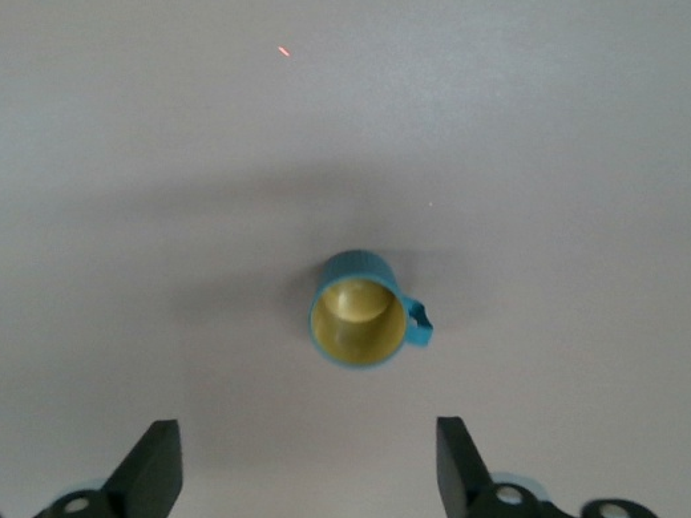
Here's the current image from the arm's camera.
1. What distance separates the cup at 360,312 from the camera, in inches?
20.3in
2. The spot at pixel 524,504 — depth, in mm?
106mm
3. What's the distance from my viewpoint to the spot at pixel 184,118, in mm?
476mm
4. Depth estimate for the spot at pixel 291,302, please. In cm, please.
51.9cm
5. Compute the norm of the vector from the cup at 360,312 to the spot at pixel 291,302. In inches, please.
2.8in
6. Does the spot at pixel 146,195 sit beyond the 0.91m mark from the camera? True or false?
false
